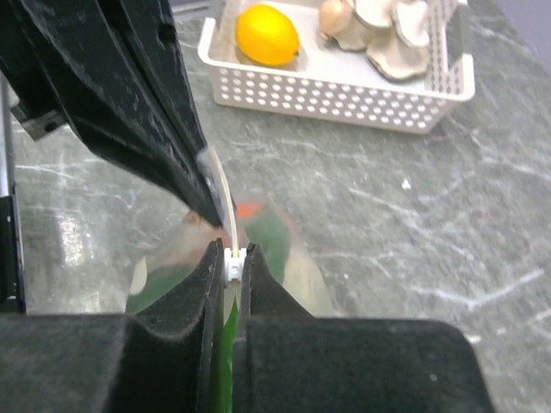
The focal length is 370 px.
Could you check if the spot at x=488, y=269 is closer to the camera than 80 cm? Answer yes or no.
yes
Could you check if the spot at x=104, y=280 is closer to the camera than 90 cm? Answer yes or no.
yes
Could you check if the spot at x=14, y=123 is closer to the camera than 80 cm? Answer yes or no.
yes
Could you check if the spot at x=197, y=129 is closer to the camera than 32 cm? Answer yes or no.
yes
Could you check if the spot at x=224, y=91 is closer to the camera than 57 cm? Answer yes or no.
yes
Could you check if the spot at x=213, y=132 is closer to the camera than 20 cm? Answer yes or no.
no
